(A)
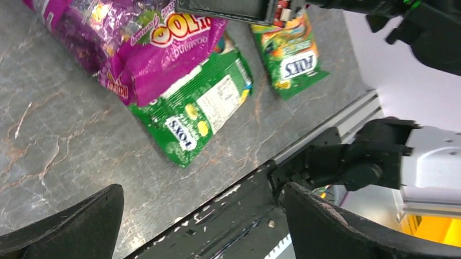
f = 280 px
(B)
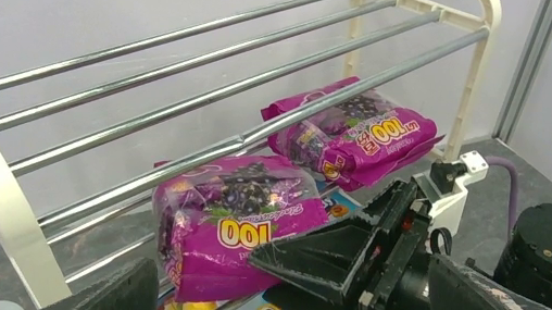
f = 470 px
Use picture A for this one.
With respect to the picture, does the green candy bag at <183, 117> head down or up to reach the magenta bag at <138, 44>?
Up
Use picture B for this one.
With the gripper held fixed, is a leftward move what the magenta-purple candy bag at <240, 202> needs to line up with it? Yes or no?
No
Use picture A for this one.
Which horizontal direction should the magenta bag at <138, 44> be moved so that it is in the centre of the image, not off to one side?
Right
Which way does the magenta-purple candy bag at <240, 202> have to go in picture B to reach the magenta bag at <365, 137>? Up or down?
Up
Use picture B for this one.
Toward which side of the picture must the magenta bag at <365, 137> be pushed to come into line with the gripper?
Left
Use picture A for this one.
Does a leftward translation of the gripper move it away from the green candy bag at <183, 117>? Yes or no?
No
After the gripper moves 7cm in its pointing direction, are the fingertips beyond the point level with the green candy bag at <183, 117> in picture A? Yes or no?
No
